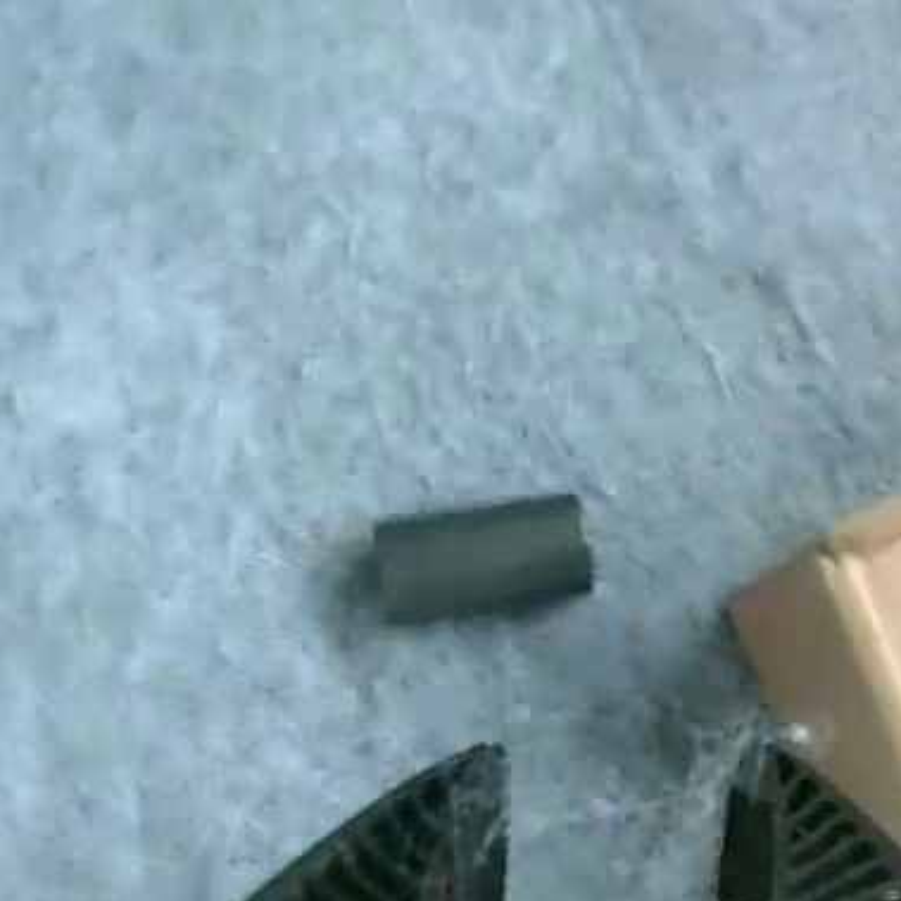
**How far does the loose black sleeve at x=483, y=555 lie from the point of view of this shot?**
16.9cm

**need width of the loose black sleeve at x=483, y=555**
1.8cm

